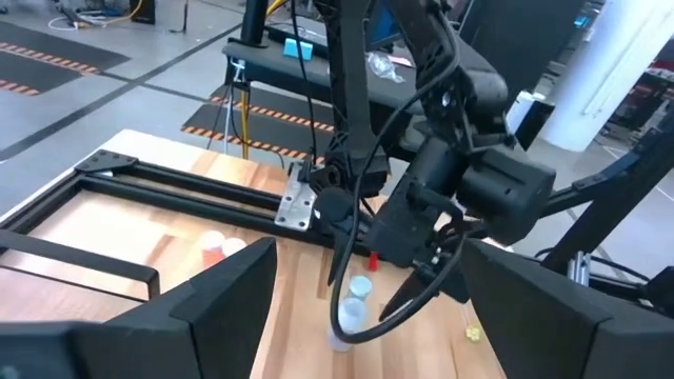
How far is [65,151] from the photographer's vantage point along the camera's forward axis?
1764mm

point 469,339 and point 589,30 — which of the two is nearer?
point 469,339

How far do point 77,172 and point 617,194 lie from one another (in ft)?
2.415

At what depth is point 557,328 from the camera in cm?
6.6

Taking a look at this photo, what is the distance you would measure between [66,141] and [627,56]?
4697mm

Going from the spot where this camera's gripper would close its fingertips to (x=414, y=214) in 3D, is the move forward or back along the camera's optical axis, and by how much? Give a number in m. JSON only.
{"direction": "forward", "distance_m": 0.203}

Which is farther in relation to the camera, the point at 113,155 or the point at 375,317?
the point at 113,155

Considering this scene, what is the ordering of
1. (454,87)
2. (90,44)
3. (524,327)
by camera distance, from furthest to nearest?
1. (90,44)
2. (454,87)
3. (524,327)

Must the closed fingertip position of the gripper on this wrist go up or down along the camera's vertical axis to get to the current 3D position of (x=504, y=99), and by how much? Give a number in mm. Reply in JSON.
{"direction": "up", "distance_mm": 108}

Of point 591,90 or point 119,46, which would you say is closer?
point 119,46

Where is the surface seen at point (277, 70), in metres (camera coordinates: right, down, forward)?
(-0.134, -0.263, 0.730)

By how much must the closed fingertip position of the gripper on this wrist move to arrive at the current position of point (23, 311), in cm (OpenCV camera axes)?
(-19.9, 5.2, 9.3)

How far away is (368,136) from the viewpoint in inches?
17.76

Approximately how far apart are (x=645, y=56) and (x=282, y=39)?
415.6 centimetres

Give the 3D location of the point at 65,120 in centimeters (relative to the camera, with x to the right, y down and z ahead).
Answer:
(-159.7, -42.0, 196.5)

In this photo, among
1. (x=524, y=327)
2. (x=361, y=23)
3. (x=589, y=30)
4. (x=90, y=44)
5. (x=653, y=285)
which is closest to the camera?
(x=524, y=327)

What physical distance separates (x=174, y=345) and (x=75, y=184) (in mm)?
541

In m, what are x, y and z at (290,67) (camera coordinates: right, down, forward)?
(-0.107, -0.267, 0.729)

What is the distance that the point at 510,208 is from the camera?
11.45 inches

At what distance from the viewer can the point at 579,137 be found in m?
3.861

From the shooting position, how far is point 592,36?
136.87 inches

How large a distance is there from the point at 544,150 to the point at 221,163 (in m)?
3.878

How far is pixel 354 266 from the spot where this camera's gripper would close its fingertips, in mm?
404

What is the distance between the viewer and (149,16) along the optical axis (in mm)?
3640

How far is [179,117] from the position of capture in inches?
91.38

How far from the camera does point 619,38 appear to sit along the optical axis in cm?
329.6

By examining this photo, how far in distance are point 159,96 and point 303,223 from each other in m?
2.463
